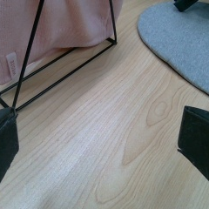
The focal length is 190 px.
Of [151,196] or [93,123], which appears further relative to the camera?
[93,123]

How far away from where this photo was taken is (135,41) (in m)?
0.32

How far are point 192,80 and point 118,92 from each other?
0.343 ft

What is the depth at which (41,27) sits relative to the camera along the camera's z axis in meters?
0.18

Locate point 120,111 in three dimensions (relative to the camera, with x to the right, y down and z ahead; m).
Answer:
(0.018, 0.008, 0.227)

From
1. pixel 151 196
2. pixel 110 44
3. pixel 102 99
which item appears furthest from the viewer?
pixel 110 44

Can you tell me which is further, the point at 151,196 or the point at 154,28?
the point at 154,28

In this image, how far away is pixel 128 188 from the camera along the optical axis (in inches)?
6.93

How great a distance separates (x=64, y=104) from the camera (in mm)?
217

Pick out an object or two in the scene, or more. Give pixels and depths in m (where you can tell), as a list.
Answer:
- pink hat (45,26): 0.183 m
- wire rack (22,78)

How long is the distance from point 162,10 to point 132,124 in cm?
27.3

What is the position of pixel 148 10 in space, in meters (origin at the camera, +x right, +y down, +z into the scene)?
(0.082, -0.178, 0.372)

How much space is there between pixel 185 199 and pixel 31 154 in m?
0.15

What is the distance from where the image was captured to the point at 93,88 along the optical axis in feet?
0.79

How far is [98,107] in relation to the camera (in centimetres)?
22.4

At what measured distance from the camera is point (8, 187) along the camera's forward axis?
0.507 ft

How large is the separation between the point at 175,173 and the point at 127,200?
0.06 m

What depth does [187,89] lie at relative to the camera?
0.880 ft
